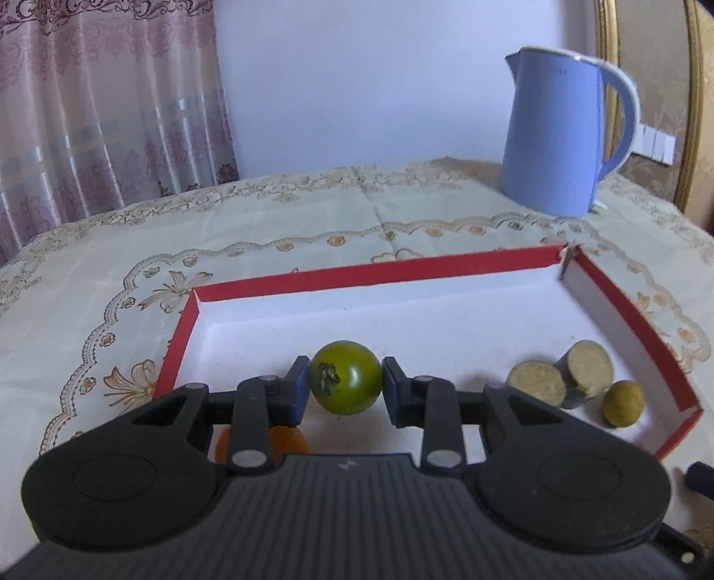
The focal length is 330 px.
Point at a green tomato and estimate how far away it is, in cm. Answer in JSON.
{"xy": [346, 377], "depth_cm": 13.1}
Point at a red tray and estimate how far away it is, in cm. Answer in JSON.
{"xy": [357, 270], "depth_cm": 23.8}
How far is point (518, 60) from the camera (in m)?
0.34
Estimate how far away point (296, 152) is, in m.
1.12
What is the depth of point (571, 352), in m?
0.16
